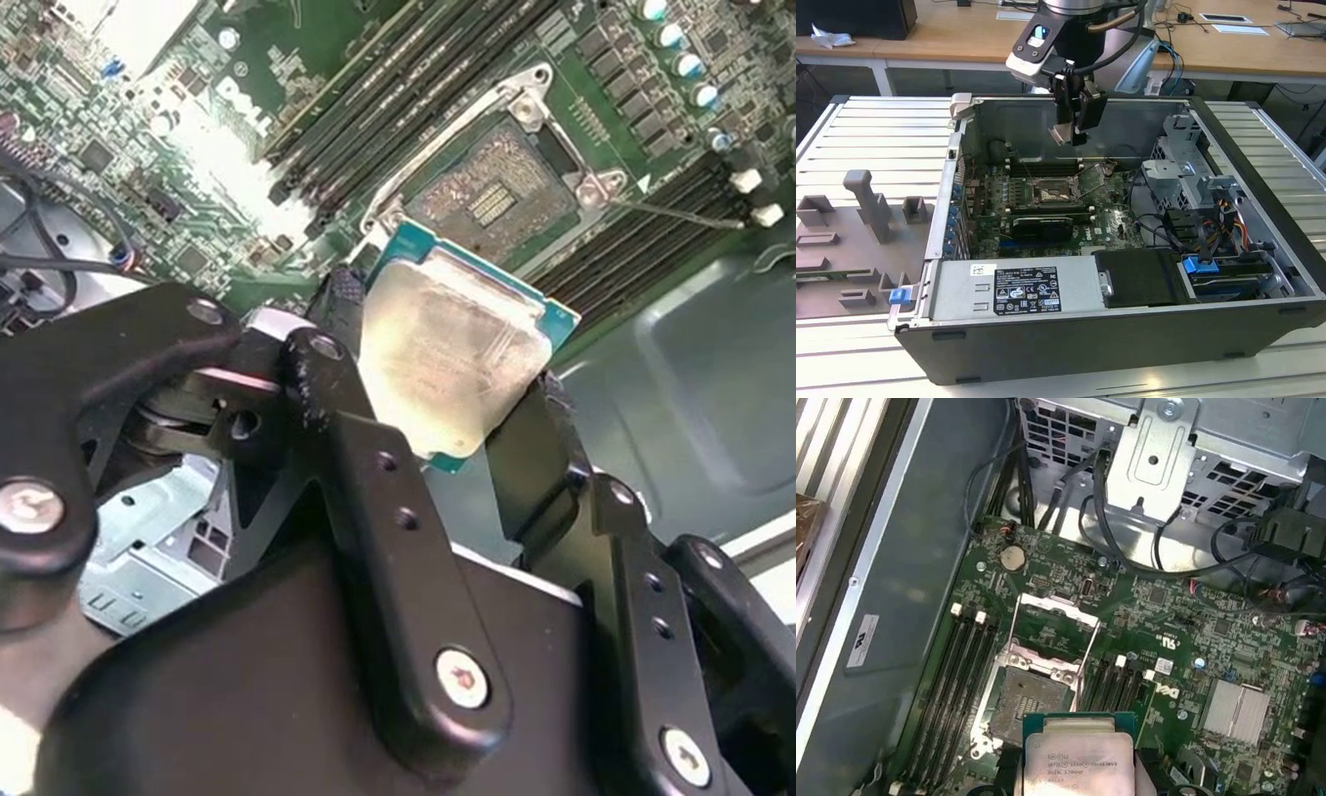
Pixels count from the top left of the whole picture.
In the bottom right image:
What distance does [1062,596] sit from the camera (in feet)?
1.056

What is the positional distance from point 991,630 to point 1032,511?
0.355 feet

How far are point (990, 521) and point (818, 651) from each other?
188mm

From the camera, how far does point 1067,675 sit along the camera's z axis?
30.9 cm

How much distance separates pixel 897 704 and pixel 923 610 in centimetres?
7.7

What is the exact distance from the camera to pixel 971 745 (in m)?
0.305

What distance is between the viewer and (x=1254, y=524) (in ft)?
1.099

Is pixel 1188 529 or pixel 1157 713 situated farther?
pixel 1188 529

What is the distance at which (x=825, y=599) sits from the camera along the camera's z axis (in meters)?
0.171

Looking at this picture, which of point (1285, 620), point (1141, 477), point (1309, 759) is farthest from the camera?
point (1285, 620)

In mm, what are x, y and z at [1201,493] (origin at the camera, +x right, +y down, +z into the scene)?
(110, -81, 307)

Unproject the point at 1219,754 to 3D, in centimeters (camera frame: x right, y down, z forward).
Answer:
(12.8, 12.7, 30.7)

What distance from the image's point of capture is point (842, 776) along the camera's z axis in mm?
239

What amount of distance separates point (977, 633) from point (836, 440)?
0.753ft

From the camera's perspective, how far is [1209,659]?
31.5cm

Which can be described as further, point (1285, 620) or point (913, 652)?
point (1285, 620)

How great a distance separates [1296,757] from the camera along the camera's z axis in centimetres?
30.6
